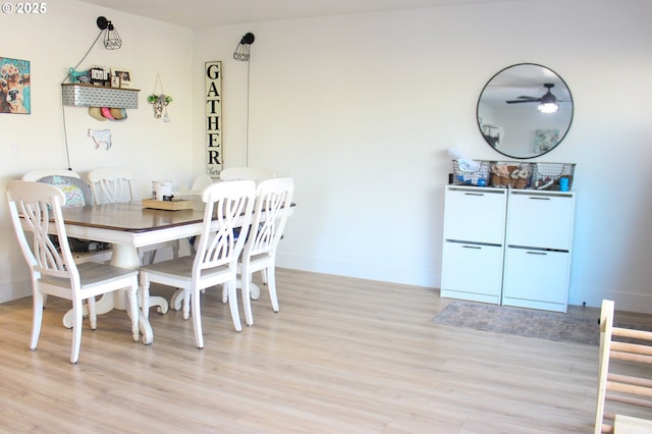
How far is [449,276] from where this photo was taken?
14.9 feet

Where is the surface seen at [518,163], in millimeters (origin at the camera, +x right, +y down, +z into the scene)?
(1491, -415, 4508)

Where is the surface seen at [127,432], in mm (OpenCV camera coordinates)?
(-822, 894, 2408)

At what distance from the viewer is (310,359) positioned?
3.26 metres

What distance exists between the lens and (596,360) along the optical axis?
10.9 ft

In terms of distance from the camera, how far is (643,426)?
1.47 m

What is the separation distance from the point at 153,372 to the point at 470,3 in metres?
3.52

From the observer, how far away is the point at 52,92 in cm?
453

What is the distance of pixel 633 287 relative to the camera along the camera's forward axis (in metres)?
4.29

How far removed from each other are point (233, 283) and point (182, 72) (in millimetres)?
2954

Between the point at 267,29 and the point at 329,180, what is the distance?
154 centimetres

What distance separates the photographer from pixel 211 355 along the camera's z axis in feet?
10.8

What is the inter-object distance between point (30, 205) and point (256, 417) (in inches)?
67.0

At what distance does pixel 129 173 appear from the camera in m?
4.93

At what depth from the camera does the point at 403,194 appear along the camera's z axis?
496cm

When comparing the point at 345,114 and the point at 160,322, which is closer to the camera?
the point at 160,322

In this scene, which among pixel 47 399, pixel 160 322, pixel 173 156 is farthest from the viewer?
pixel 173 156

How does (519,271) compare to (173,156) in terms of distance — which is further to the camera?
(173,156)

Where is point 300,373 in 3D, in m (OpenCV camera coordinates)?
(-0.14, 0.82, 3.05)

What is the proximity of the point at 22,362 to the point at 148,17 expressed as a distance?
3395 mm

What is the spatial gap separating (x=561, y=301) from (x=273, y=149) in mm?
2855

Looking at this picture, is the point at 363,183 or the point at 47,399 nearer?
the point at 47,399

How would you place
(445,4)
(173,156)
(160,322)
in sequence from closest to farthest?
(160,322) < (445,4) < (173,156)
